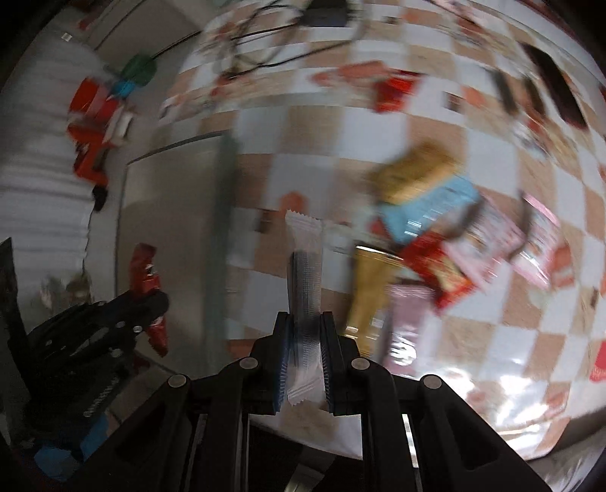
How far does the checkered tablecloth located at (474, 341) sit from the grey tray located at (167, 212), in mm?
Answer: 382 mm.
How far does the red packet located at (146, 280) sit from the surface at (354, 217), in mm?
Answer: 187 mm.
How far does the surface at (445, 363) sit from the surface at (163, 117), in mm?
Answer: 531 mm.
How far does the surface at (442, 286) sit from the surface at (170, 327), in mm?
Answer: 304 mm.
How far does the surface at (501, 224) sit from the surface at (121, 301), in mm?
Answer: 338 mm.
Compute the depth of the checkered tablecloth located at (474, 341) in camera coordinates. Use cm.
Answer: 17.4 cm.
